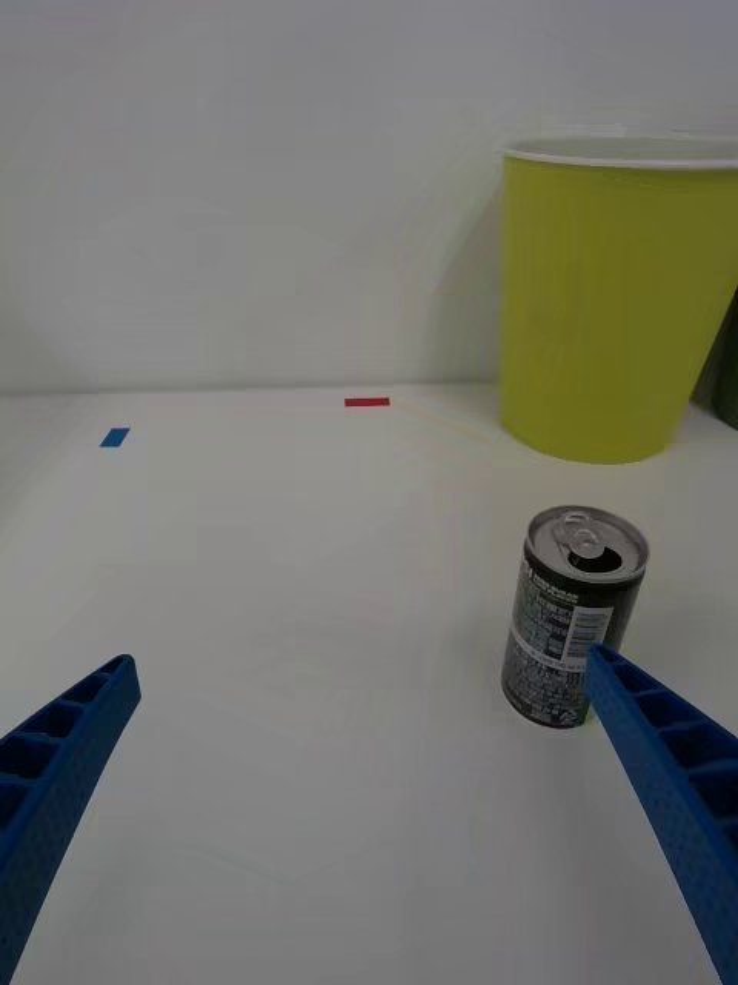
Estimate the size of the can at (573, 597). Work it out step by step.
Actual size ≈ 11.0 cm
Endpoints: (542, 724), (596, 509)
Size in the image = √((596 − 542)² + (724 − 509)²) = 222 px
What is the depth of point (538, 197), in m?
0.414
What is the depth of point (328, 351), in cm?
63.0
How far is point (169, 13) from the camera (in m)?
0.466
